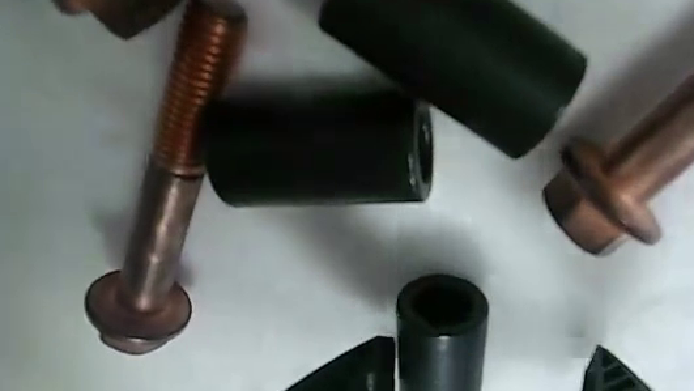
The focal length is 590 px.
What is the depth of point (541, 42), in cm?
7.7
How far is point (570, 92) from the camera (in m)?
0.080
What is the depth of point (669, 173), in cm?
8.7
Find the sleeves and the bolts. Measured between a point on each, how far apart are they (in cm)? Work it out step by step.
Sleeves: at (314, 151), depth ~ 9.0 cm
Bolts: at (170, 195), depth ~ 10.7 cm
Offset in the image plane ~ 3.0 cm
Depth offset = 10.7 - 9.0 = 1.7 cm
Straight-line distance = sqrt(offset in the image plane**2 + depth offset**2) = sqrt(3.0**2 + 1.7**2) = 3.4 cm
